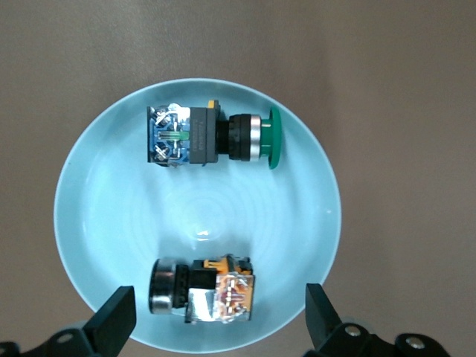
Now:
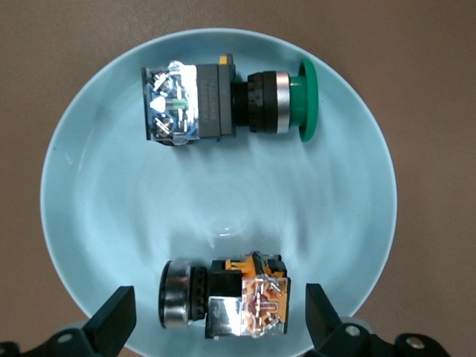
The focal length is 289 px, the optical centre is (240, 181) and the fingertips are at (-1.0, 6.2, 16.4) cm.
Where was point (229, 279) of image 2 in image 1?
[206, 274]
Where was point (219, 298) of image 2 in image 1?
[197, 290]
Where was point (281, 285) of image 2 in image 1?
[248, 281]
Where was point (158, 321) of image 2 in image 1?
[147, 308]
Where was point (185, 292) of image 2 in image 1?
[170, 285]
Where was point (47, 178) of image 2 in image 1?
[62, 186]
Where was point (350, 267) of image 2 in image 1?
[306, 267]
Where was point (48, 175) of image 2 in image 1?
[63, 184]
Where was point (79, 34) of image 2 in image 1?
[94, 70]
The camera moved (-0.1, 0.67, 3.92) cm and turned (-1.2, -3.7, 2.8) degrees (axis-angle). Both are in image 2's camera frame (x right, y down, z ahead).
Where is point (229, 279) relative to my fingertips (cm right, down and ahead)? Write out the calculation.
Same point in image 1: (206, 274)
Lens distortion: small, but the parallax is too slight for a reliable depth
Depth ≈ 14.9 cm
Right of the camera = (x − centre x) × depth / focal length = (229 − 240) × 14.9 / 289 = -0.6 cm
Down from the camera = (y − centre y) × depth / focal length = (279 − 181) × 14.9 / 289 = 5.1 cm
From the fingertips = (right, down, depth) − fingertips = (-0.6, 5.1, 14.9) − (-1.0, 6.2, 16.4) = (0.4, -1.1, -1.5) cm
Between the fingers? maybe
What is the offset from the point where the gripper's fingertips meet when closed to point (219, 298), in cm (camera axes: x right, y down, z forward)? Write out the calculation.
Same point in image 1: (197, 290)
Lens distortion: small
With the camera's turn undone = (197, 290) rotated by (1.2, 3.7, -2.8) degrees = (221, 284)
Disparity in y = 284 − 298 = -14 px
Pixels from centre = 284 − 181 = 103 px
Depth = (focal length × move down − pixels from centre × move ahead) / disparity = (289 × 0.67 − 103 × 3.92) / (-14) = (193.63 − 403.76) / (-14) = -210.13 / (-14) = 15.0 cm
Right of the camera = (x − centre x) × depth / focal length = (219 − 240) × 15.0 / 289 = -1.1 cm
Down from the camera = (y − centre y) × depth / focal length = (298 − 181) × 15.0 / 289 = 6.1 cm
From the fingertips = (right, down, depth) − fingertips = (-1.1, 6.1, 15.0) − (-1.0, 6.2, 16.4) = (-0.1, -0.1, -1.4) cm
Between the fingers? yes
